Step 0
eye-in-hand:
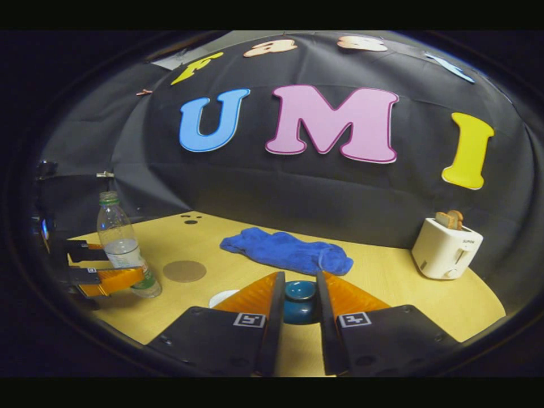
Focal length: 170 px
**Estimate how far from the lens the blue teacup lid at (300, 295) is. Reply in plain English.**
Around 10.5 centimetres.

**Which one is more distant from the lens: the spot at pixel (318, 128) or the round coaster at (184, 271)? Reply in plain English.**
I'd go with the spot at pixel (318, 128).

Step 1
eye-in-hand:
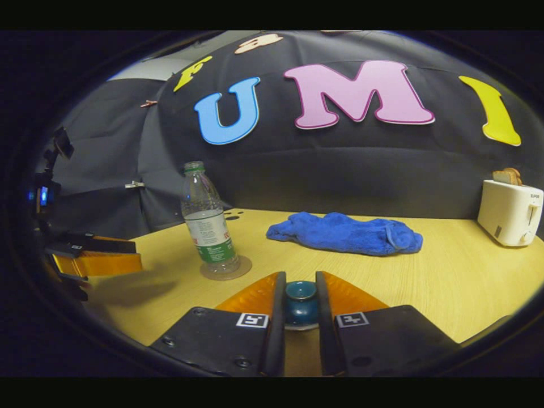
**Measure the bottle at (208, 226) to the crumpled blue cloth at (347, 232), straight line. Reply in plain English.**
Around 27.3 centimetres, point to point.

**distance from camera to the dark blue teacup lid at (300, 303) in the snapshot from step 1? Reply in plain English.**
Close to 9.9 centimetres.

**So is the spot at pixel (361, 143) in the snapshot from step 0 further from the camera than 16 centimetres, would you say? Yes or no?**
Yes

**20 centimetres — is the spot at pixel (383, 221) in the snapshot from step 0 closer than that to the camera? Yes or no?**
No

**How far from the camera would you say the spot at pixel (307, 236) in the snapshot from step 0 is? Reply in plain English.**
About 57.6 centimetres.

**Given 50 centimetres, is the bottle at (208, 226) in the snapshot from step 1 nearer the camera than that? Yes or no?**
Yes

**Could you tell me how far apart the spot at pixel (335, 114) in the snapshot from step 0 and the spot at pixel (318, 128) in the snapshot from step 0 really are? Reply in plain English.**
I'd say 7.3 centimetres.

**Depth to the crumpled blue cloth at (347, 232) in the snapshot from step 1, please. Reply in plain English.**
33.5 centimetres.

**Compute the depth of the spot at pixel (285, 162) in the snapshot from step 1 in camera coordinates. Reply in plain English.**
Around 52.1 centimetres.

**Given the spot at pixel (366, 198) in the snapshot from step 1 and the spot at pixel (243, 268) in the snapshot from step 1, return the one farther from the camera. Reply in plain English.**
That would be the spot at pixel (366, 198) in the snapshot from step 1.

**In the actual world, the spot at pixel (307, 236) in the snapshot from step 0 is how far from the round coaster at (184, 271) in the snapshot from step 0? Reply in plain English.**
Roughly 42.1 centimetres.

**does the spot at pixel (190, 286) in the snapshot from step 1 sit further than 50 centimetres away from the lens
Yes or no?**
No

